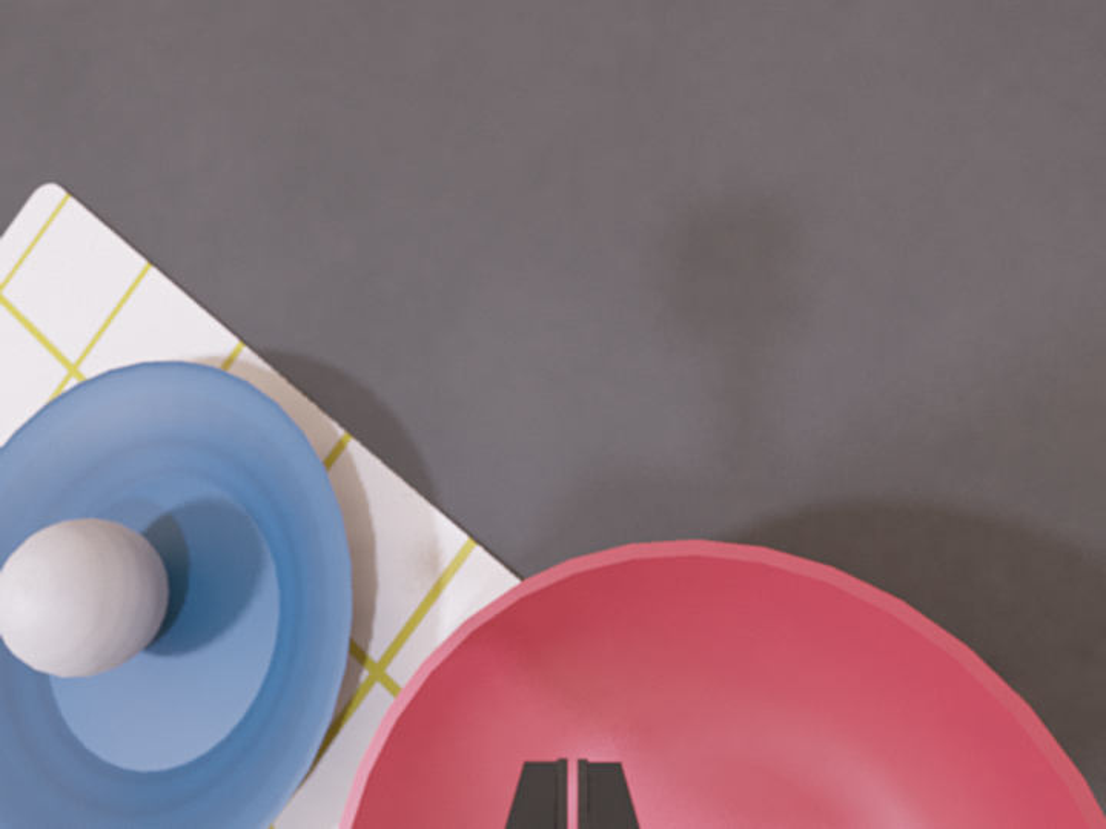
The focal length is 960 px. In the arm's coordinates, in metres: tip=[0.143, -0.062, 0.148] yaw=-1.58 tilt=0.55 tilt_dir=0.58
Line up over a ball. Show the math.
Ball: pixel (82, 597)
Where the gripper would land: (722, 733)
Gap right in the image: about -0.156 m
Gap up in the image: about 0.031 m
Image right, in the arm's axes = (cos(yaw), sin(yaw)) = (cos(-1.58), sin(-1.58)) = (-0.009, -1.000)
Image up, in the arm's axes = (-sin(yaw), cos(yaw)) = (1.000, -0.009)
Move = gap right * image right + gap up * image up = -0.156 * (-0.009, -1.000) + 0.031 * (1.000, -0.009) = (0.032, 0.156) m
New position = tip + move = (0.143, -0.062) + (0.032, 0.156) = (0.175, 0.094) m
Length of the move = sqrt(0.032^2 + 0.156^2) = 0.159 m
Lined up already (within 0.02 m)? 0.159 >= 0.02, so no
